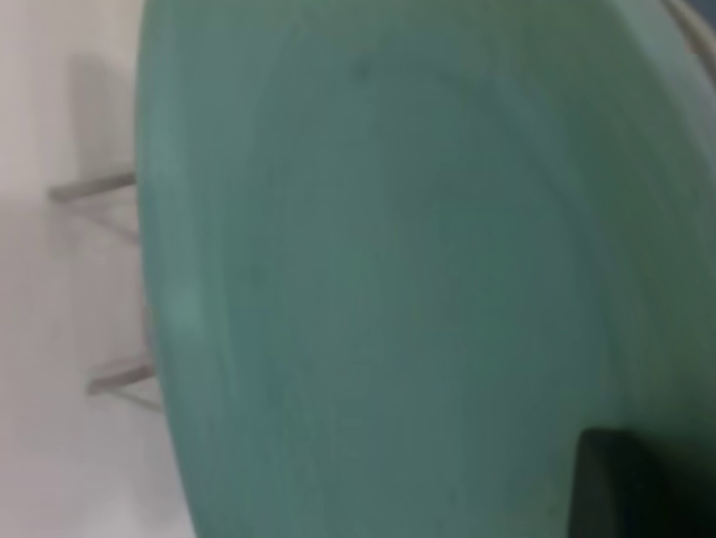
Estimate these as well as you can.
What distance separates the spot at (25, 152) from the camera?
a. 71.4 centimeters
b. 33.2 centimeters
b.
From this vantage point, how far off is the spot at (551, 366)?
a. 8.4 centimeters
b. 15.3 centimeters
b.
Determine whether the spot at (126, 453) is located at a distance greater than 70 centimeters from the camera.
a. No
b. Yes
a.
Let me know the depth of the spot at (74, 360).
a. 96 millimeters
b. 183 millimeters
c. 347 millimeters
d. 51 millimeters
c.
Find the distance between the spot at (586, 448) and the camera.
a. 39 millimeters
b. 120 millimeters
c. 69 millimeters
b.
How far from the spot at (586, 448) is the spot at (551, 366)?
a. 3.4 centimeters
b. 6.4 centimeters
a.
